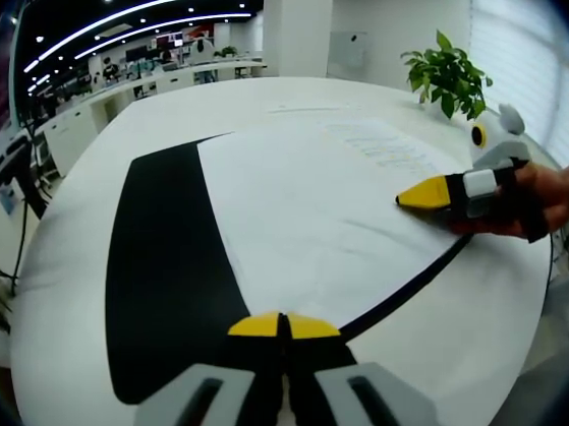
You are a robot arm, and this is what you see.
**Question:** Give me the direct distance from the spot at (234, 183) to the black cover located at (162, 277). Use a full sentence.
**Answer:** Going straight from the spot at (234, 183) to the black cover located at (162, 277) covers 120 millimetres.

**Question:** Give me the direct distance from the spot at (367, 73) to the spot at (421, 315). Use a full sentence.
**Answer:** Going straight from the spot at (367, 73) to the spot at (421, 315) covers 3252 millimetres.

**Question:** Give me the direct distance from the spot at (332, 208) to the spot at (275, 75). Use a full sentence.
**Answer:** Going straight from the spot at (332, 208) to the spot at (275, 75) covers 2860 millimetres.

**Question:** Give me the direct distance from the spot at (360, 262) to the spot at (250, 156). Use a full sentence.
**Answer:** Going straight from the spot at (360, 262) to the spot at (250, 156) covers 185 millimetres.

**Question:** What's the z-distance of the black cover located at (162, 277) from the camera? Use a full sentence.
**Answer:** Looking through the camera, the black cover located at (162, 277) is about 136 millimetres away.

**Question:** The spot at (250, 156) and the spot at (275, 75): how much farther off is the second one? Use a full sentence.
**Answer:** Relative to the camera, the spot at (275, 75) is deeper than the spot at (250, 156) by 2143 millimetres.

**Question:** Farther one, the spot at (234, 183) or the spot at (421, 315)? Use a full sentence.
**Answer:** Of the spot at (234, 183) and the spot at (421, 315), the more remote from the camera is the spot at (234, 183).

